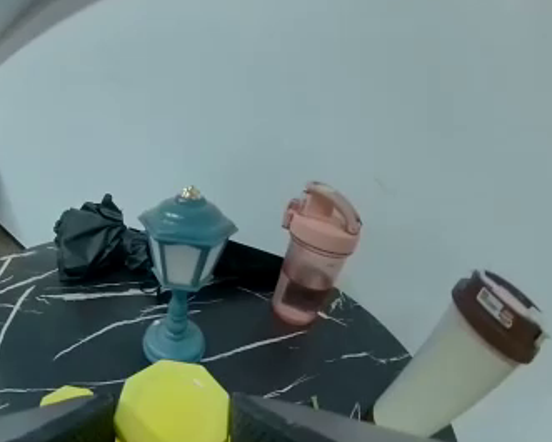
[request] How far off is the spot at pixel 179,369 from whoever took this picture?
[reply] That's 9.5 cm.
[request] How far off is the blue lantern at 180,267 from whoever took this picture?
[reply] That's 18.6 cm.
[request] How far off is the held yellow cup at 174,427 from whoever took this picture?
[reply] That's 7.6 cm.
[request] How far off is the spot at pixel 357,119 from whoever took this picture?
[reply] That's 44.0 cm.
